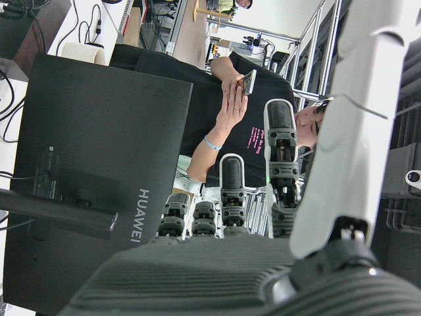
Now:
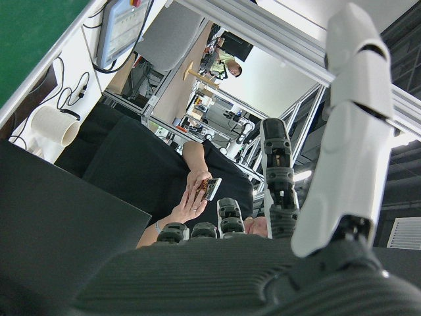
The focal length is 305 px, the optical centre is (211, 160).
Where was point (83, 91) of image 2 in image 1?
[99, 27]
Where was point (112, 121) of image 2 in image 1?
[135, 55]
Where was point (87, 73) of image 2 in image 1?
[96, 6]
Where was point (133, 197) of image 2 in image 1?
hidden
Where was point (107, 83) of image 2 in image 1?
[119, 20]
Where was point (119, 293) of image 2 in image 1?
on the gripper
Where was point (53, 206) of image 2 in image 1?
[101, 97]
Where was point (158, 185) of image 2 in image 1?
[196, 104]
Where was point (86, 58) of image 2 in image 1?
out of view
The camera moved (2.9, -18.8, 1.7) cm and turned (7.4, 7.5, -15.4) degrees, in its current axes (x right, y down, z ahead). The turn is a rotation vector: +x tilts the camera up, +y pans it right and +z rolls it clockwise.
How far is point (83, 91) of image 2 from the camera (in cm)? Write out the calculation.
In image 1: (99, 27)
Lens distortion: small
Without the rotation = (99, 27) rotated by (-7.4, -7.5, 15.4) degrees = (94, 36)
Parallax in y = 36 - 91 = -55 px
Pixels from centre = 36 - 160 = -124 px
Depth = (focal length × move down - pixels from centre × move ahead) / parallax = (305 × (-18.8) - (-124) × 1.7) / (-55) = (-5734 - (-210.8)) / (-55) = -5523.2 / (-55) = 100.4 cm
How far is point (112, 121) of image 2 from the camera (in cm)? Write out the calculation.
In image 1: (135, 55)
Lens distortion: small
Without the rotation = (135, 55) rotated by (-7.4, -7.5, 15.4) degrees = (121, 73)
Parallax in y = 73 - 121 = -48 px
Pixels from centre = 73 - 160 = -87 px
Depth = (focal length × move down - pixels from centre × move ahead) / parallax = (305 × (-18.8) - (-87) × 1.7) / (-48) = (-5734 - (-147.9)) / (-48) = -5586.1 / (-48) = 116.4 cm
